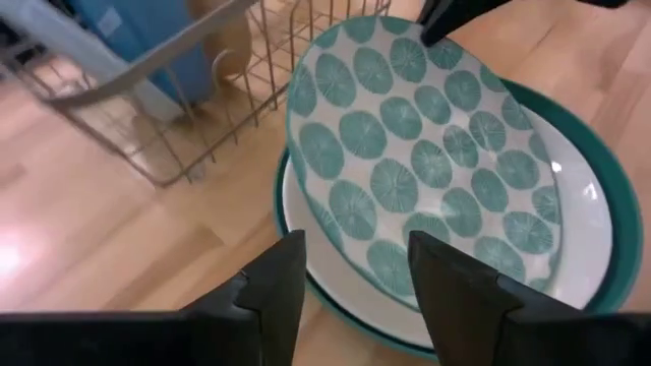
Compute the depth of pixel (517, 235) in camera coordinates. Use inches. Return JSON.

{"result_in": 8.0}

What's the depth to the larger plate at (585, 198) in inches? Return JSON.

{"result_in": 8.6}

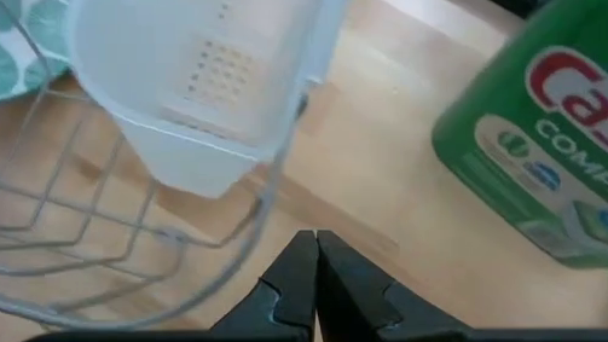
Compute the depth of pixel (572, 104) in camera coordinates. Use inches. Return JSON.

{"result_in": 6.6}

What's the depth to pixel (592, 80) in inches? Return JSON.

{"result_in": 6.0}

